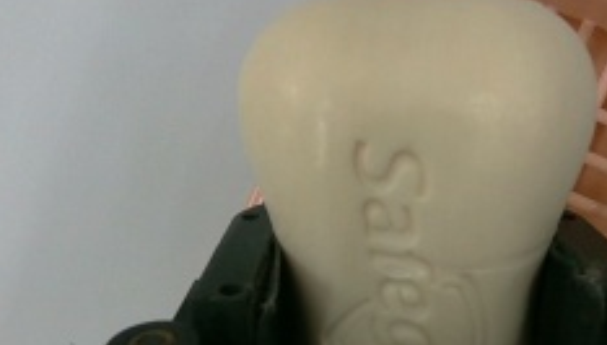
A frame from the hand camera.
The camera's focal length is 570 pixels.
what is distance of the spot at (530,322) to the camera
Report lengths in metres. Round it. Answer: 0.08 m.
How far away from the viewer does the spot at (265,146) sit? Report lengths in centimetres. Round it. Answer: 8 cm.
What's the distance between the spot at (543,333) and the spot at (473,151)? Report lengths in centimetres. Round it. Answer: 3 cm.
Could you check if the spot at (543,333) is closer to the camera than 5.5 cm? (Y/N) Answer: N.
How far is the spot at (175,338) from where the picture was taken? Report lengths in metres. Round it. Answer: 0.07 m.
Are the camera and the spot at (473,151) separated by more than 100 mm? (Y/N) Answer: N.
